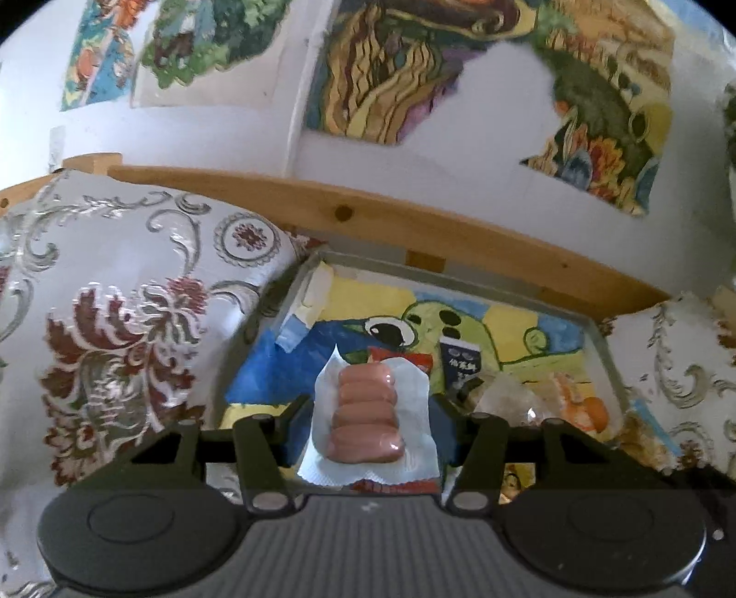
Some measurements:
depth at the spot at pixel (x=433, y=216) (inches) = 14.9
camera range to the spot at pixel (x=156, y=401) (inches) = 8.3
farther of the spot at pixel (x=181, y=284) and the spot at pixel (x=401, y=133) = spot at pixel (x=401, y=133)
